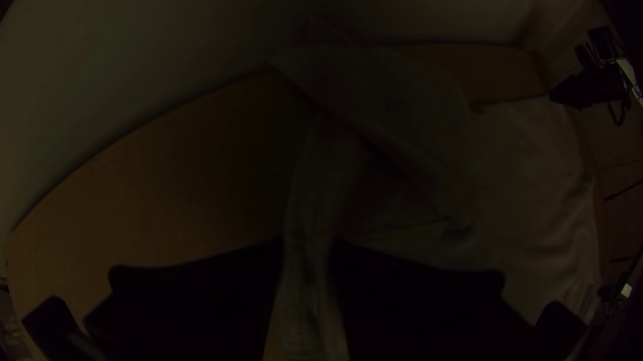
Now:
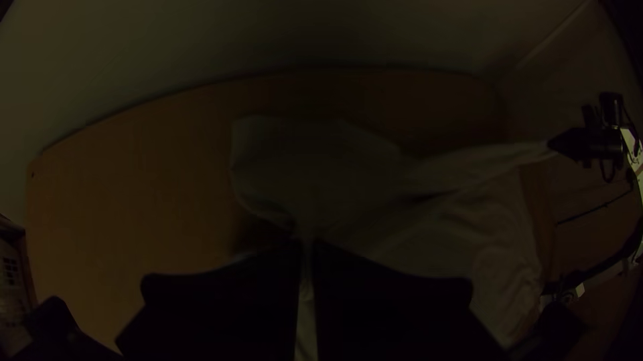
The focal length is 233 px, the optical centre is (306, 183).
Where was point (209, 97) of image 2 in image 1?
[166, 132]
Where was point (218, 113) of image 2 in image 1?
[180, 161]
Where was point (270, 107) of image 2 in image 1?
[276, 132]
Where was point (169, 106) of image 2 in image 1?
[110, 159]
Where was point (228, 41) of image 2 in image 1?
[174, 24]
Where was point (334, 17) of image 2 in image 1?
out of view
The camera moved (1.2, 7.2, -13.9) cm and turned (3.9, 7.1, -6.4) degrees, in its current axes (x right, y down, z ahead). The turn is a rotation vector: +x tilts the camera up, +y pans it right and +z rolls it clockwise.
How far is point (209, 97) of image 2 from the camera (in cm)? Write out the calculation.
In image 1: (166, 132)
Lens distortion: too large to triangulate
Estimated depth ≈ 27.1 cm
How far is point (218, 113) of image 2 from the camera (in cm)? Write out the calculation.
In image 1: (180, 161)
Lens distortion: too large to triangulate
Estimated depth ≈ 26.7 cm
